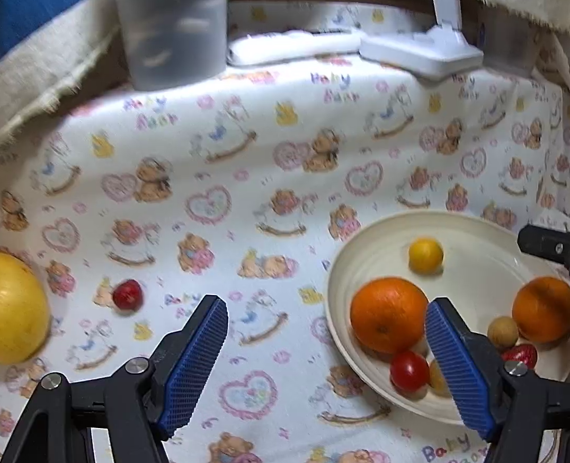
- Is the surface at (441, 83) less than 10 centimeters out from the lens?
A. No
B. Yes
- A. No
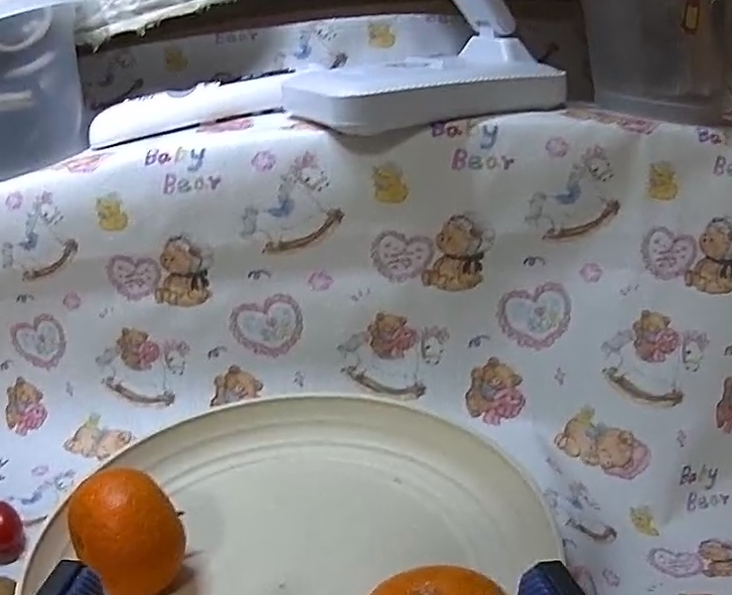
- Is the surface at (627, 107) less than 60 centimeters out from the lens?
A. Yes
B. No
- A. Yes
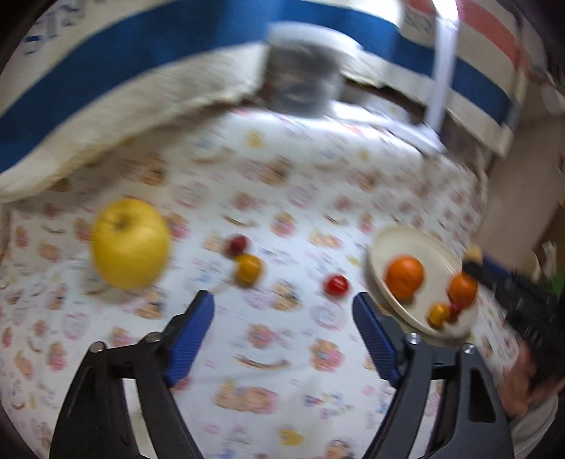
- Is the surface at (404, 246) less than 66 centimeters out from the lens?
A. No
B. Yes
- B. Yes
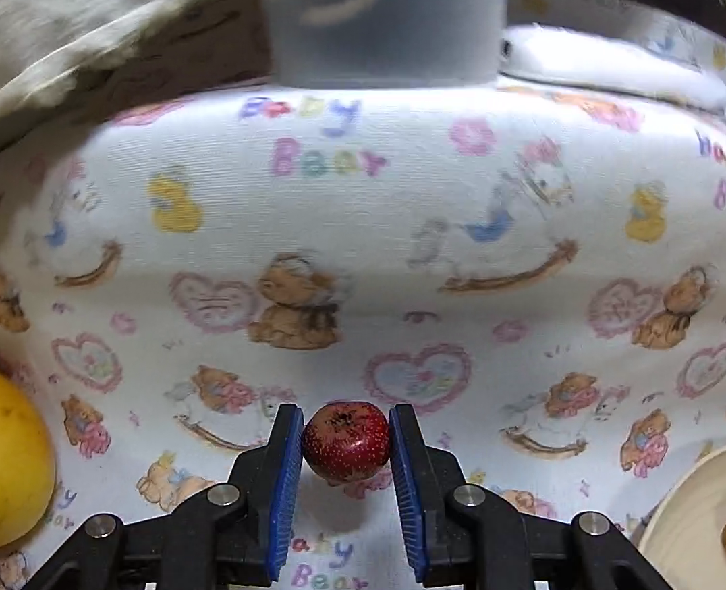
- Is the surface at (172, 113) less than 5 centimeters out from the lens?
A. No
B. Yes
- A. No
